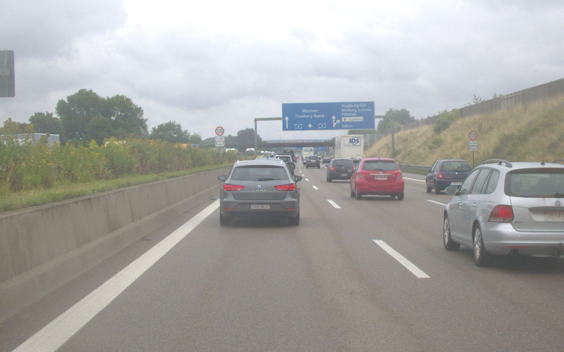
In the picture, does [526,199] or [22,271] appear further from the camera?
[526,199]

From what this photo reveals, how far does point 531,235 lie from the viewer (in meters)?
12.6

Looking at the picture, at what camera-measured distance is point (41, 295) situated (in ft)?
35.6

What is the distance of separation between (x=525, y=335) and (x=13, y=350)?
4.28 metres

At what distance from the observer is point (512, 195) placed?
42.1 feet

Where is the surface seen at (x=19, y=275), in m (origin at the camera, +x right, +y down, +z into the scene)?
(-2.53, 0.95, 10.31)

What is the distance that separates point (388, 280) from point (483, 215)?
7.89 feet

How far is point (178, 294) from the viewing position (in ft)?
38.2

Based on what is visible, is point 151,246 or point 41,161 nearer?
point 151,246

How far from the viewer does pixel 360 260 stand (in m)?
15.7

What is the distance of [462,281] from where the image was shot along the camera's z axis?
13328mm

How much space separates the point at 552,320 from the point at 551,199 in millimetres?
2908

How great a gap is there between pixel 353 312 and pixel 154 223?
34.3 feet

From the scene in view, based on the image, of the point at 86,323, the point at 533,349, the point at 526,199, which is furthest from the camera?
the point at 526,199

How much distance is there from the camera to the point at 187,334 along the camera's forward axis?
9.14m

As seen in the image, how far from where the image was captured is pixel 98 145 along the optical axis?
1163 inches

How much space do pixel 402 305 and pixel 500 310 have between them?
1001mm

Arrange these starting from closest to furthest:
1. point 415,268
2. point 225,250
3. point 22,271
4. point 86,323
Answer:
1. point 86,323
2. point 22,271
3. point 415,268
4. point 225,250

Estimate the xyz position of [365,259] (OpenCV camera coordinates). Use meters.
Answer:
(1.23, 1.22, 15.80)

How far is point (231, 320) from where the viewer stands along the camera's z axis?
9.96 meters

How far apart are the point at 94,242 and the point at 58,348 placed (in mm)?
6062

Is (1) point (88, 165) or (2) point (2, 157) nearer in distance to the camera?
(2) point (2, 157)

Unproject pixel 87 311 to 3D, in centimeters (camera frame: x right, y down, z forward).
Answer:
(-189, 131, 1039)
